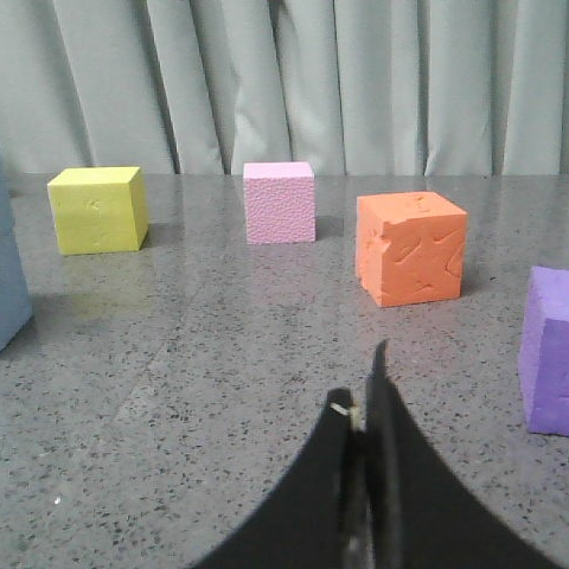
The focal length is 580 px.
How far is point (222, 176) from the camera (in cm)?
75.2
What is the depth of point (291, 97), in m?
0.736
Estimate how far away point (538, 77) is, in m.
0.706
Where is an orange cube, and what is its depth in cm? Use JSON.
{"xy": [413, 248], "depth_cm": 38.2}
